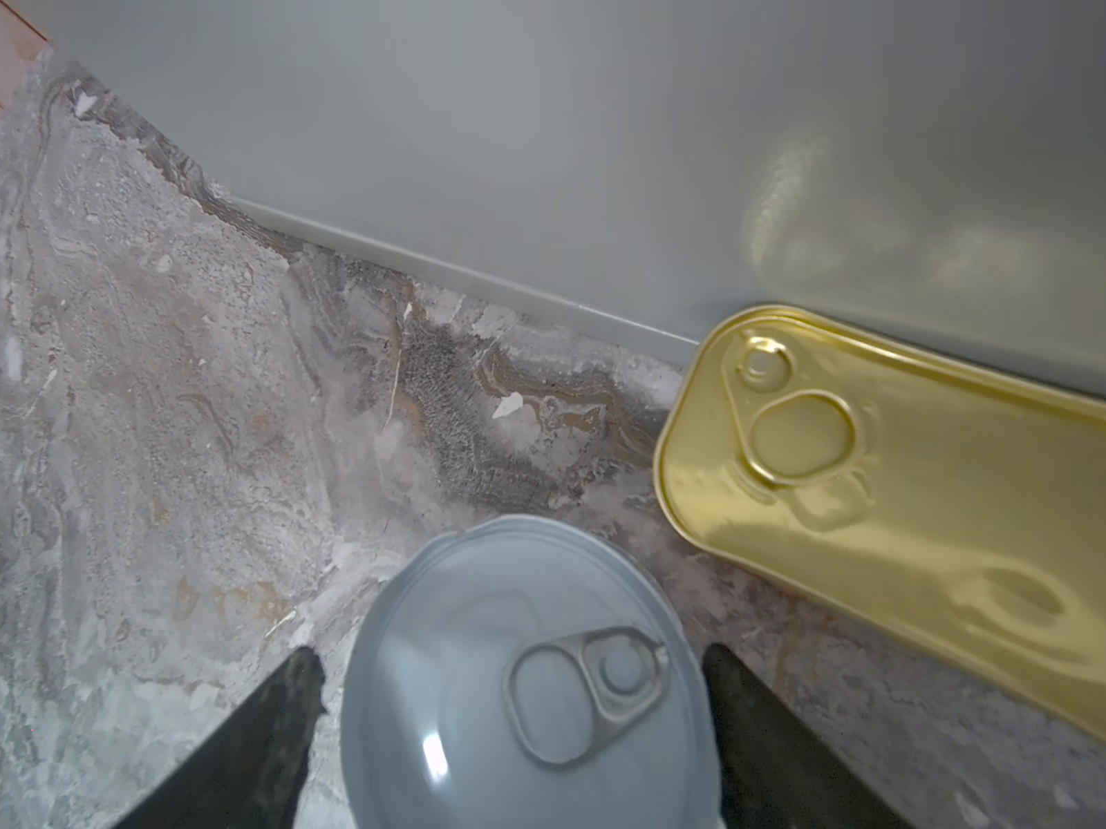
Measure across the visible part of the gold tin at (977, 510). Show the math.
Actual span ≈ 5.3 cm
Endpoints: (912, 645), (1039, 384)
Span in pixels = √((1039 - 912)² + (645 - 384)²) = 290 px
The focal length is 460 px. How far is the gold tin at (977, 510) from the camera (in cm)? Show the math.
Depth = focal length × actual span / span in pixels = 460 × 5.3 / 290 = 8.4 cm
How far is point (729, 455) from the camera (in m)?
0.103
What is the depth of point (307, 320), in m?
0.212
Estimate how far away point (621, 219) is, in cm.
10.3
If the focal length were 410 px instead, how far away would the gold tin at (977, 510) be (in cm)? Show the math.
Depth = focal length × actual span / span in pixels = 410 × 5.3 / 290 = 7.5 cm
